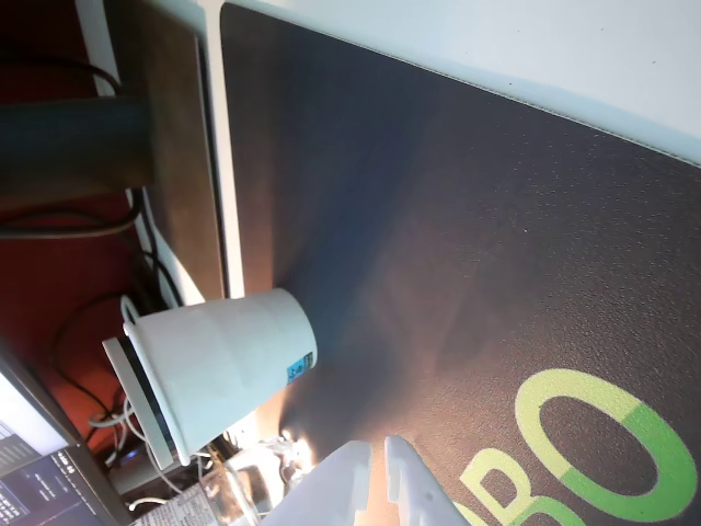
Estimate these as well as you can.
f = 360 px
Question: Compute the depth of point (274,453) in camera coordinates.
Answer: 28.2 centimeters from the camera.

